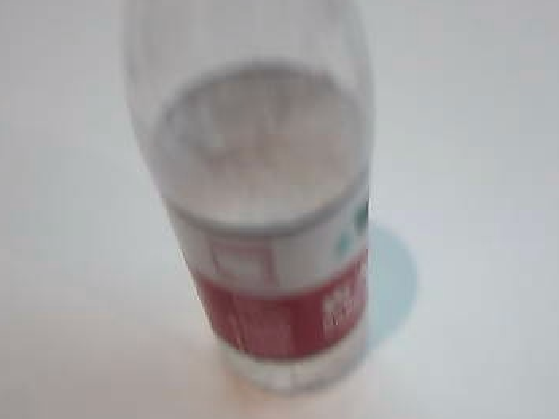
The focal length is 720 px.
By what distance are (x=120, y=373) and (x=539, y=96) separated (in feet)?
0.816

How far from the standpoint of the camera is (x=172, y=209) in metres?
0.203

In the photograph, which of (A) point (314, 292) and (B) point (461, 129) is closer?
(A) point (314, 292)

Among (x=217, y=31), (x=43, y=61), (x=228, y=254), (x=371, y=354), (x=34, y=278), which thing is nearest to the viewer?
(x=217, y=31)

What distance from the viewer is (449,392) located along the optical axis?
0.951 ft

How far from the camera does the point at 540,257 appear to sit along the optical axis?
0.322 m

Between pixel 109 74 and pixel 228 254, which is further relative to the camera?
pixel 109 74

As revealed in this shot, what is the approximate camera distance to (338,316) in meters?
0.244

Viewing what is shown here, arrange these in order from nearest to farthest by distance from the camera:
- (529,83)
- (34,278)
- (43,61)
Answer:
(34,278) < (529,83) < (43,61)

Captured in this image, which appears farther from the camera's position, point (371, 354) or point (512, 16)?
point (512, 16)

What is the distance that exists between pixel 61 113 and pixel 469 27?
232mm

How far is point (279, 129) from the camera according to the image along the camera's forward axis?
0.566 feet

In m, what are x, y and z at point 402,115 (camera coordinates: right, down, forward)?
(0.064, -0.049, 0.379)

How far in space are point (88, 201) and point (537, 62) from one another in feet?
0.807

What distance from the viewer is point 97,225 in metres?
0.358

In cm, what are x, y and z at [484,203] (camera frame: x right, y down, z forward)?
(9.7, -0.3, 34.2)

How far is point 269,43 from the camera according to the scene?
6.28 inches

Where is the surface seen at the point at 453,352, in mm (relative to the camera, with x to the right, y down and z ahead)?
(72, 60, 300)

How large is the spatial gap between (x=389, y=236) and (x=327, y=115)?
0.169m

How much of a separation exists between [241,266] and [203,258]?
0.043ft

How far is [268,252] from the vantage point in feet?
0.654

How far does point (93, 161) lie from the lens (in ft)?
1.254

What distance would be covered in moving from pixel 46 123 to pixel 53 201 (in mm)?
56
